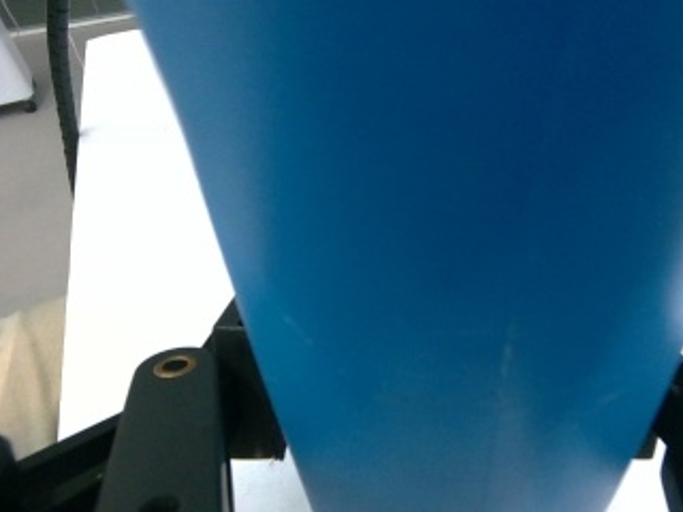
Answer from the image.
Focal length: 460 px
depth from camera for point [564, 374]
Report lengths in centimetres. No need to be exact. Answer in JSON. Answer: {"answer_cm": 5}
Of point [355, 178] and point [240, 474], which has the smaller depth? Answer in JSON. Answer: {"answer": "point [355, 178]"}
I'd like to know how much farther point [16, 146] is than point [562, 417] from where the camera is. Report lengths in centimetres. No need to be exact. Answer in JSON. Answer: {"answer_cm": 170}
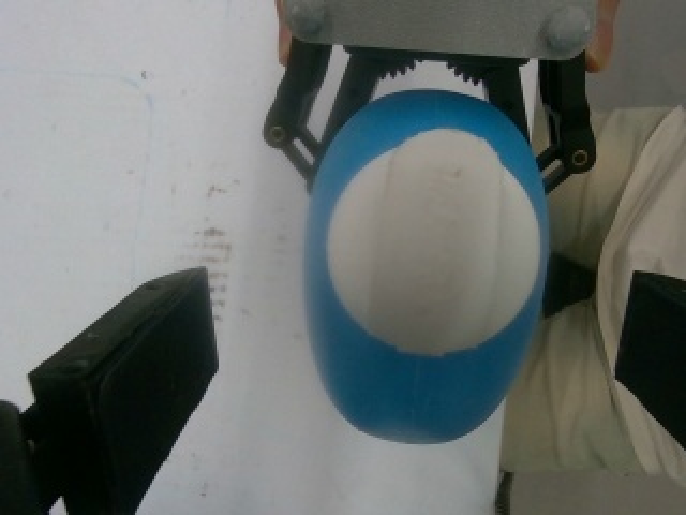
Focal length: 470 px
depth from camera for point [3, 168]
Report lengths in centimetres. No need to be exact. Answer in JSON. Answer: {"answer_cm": 39}
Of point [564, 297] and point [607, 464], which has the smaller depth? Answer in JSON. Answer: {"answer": "point [607, 464]"}
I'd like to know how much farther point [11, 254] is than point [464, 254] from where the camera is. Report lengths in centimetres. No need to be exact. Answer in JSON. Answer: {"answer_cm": 30}
